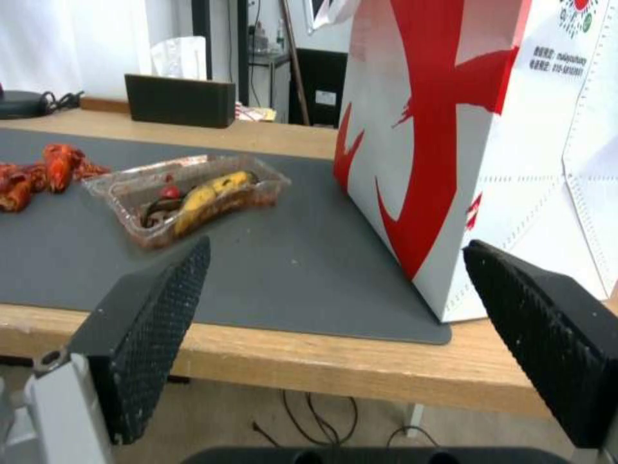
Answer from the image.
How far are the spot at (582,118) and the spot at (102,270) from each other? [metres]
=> Approx. 0.401 metres
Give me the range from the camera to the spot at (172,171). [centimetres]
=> Approx. 42.1 centimetres
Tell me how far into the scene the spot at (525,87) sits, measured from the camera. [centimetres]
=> Approx. 19.7 centimetres
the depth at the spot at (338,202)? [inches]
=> Approx. 17.8 inches
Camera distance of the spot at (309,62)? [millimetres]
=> Approx. 2691 millimetres
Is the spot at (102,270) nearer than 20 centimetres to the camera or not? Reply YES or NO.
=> NO
